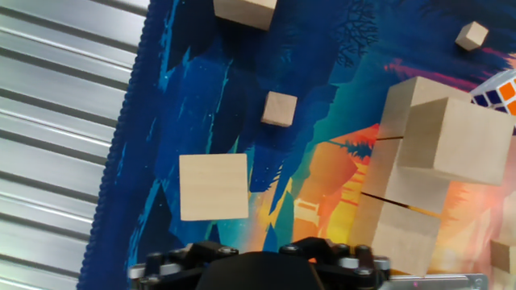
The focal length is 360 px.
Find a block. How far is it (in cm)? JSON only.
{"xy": [212, 172], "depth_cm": 32.9}
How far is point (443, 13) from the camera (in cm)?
41.3
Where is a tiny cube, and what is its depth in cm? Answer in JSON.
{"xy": [280, 103], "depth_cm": 36.6}
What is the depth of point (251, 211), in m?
0.392
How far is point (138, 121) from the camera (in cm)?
38.1
